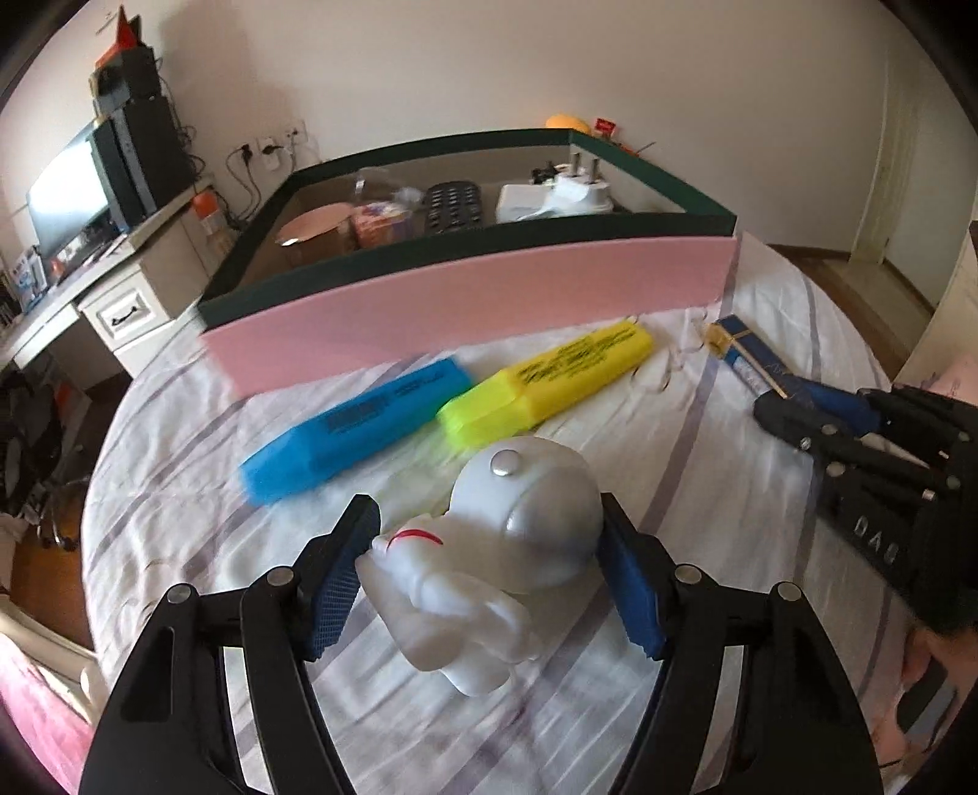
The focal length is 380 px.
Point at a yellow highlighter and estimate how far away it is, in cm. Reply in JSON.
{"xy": [531, 390], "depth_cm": 14.1}
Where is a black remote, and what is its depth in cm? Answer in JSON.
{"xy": [453, 205], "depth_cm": 24.6}
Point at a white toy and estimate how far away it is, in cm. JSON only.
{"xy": [521, 525], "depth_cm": 7.9}
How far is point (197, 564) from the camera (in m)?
0.110
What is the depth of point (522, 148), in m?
0.301
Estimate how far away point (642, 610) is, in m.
0.066
